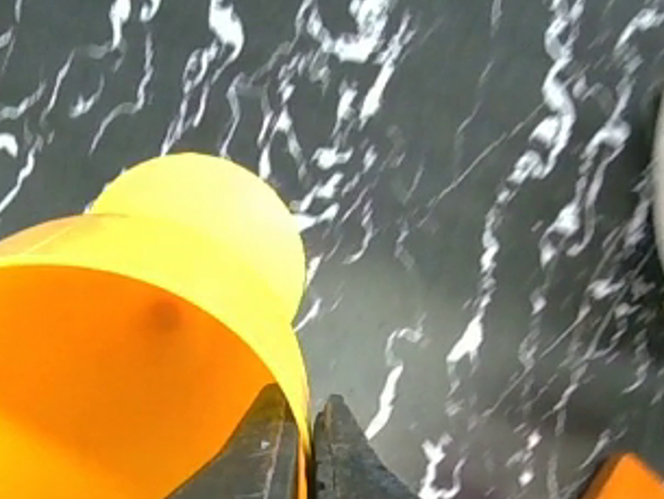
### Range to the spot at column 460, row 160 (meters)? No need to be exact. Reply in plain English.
Relative to the camera, the spot at column 460, row 160 sits at a depth of 0.54 m.

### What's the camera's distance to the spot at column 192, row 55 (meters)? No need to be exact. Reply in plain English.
The range from the camera to the spot at column 192, row 55 is 0.52 m.

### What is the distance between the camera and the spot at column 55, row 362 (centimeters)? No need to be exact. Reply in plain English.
The camera is separated from the spot at column 55, row 362 by 19 cm.

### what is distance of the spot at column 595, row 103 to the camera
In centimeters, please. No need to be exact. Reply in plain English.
From where the picture was taken, the spot at column 595, row 103 is about 58 cm away.

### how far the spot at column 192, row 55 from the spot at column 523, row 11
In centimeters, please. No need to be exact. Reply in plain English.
Measured point to point, the spot at column 192, row 55 and the spot at column 523, row 11 are 23 cm apart.

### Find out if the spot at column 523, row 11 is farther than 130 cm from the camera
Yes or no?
no

